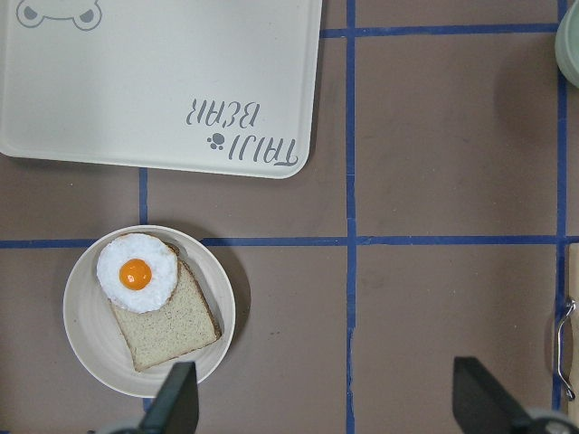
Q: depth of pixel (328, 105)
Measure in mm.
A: 478mm
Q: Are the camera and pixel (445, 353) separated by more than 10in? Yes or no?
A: yes
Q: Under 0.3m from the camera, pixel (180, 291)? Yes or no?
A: no
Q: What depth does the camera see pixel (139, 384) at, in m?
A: 0.489m
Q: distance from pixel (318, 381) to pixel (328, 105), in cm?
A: 32.0cm
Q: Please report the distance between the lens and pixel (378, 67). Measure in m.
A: 0.474m
